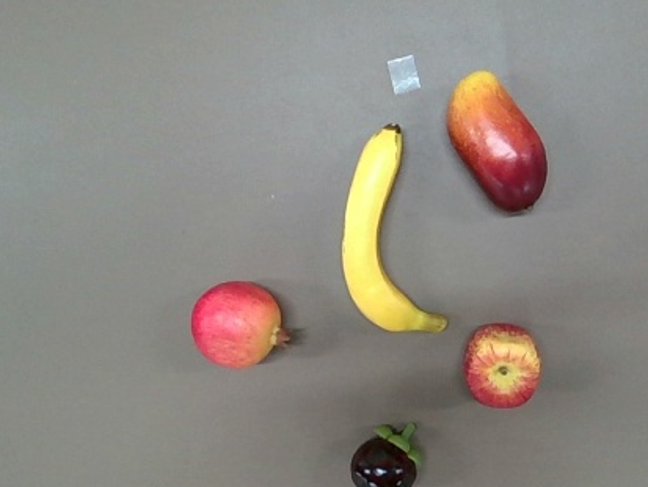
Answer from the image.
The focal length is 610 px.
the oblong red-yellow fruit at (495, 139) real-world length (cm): 11.7
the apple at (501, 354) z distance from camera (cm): 51.1
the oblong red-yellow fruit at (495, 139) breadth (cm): 6.1
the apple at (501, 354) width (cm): 6.3
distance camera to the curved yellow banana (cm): 53.9
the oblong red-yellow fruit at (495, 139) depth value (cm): 49.1
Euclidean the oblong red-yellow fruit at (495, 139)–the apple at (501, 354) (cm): 17.7
